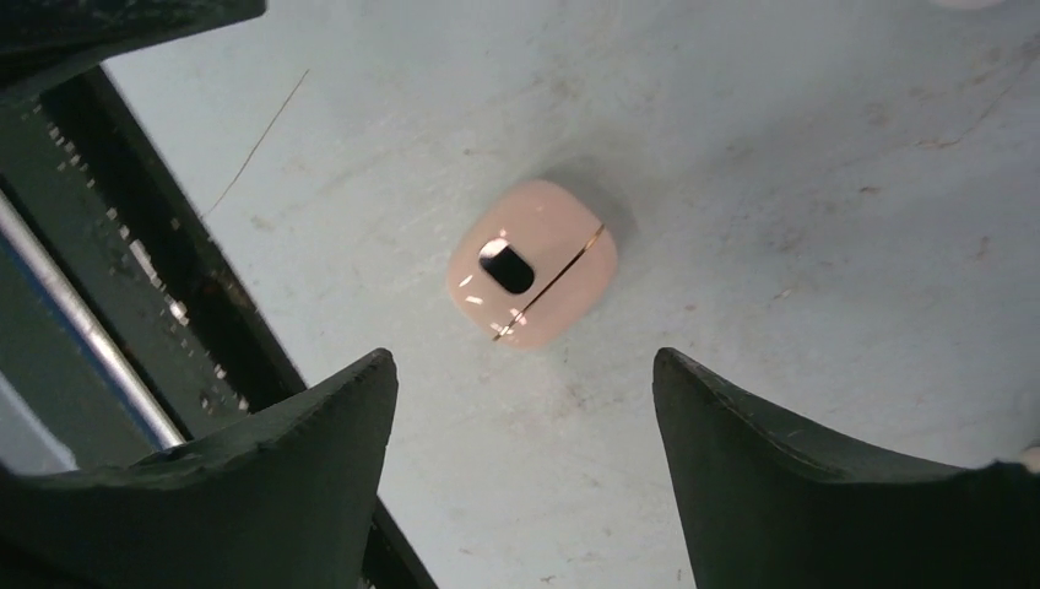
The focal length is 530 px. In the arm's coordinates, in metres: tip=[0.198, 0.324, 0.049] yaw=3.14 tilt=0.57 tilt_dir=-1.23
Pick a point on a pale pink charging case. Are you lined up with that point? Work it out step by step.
Pale pink charging case: at (532, 266)
Going straight down, the gripper lands at: (537, 327)
Error right in the picture ~ -0.001 m
Error up in the picture ~ 0.021 m
Picture right, in the arm's axes = (cos(yaw), sin(yaw)) = (cos(3.14), sin(3.14)) = (-1.000, 0.002)
Picture up, in the arm's axes = (-sin(yaw), cos(yaw)) = (-0.002, -1.000)
Move = error right * picture right + error up * picture up = -0.001 * (-1.000, 0.002) + 0.021 * (-0.002, -1.000) = (0.001, -0.021) m
New position = tip + move = (0.198, 0.324) + (0.001, -0.021) = (0.199, 0.303) m
Length of the move = sqrt(0.001**2 + (-0.021)**2) = 0.021 m
Lined up (within 0.02 m)? 0.021 >= 0.02, so no
